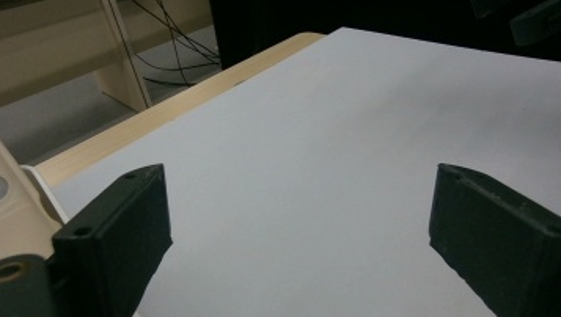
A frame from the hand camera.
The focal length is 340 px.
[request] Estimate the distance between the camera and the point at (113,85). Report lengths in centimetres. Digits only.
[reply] 189.7
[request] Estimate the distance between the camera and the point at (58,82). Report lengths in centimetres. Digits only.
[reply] 145.8
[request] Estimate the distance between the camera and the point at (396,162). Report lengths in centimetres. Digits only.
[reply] 34.5
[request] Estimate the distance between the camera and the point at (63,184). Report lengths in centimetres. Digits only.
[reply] 36.0
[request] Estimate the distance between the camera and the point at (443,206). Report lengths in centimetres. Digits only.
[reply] 9.5
